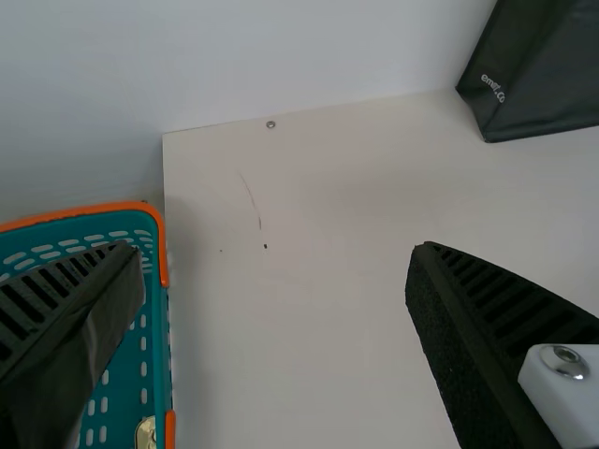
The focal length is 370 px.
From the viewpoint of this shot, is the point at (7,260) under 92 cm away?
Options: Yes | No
Yes
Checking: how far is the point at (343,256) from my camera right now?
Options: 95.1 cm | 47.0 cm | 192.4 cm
47.0 cm
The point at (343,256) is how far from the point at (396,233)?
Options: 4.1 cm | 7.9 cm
7.9 cm
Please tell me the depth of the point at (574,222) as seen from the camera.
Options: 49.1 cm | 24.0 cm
49.1 cm
